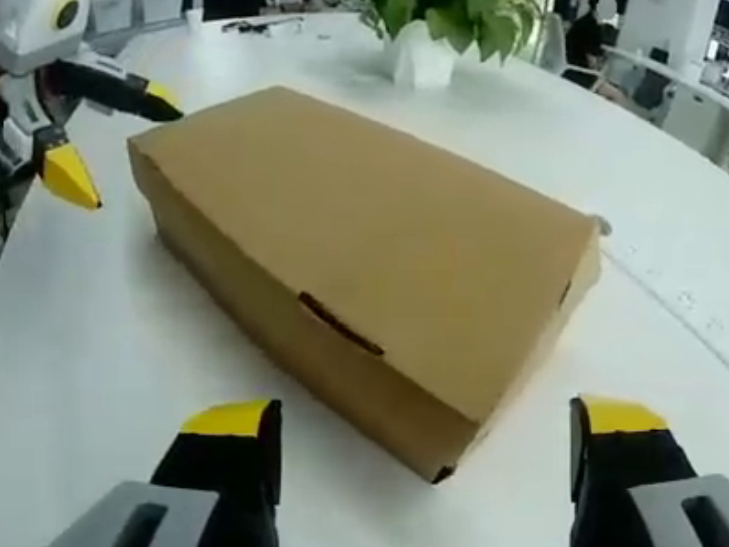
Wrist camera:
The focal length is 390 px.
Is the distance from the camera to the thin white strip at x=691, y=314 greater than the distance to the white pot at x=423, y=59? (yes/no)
No.

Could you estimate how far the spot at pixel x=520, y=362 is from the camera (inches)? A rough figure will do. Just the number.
5

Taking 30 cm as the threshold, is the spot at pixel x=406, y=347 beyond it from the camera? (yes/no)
No.

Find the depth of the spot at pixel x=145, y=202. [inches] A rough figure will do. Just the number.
13

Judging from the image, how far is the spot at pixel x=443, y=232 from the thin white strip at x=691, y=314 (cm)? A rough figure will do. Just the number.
27

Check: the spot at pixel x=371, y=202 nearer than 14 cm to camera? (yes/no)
No.

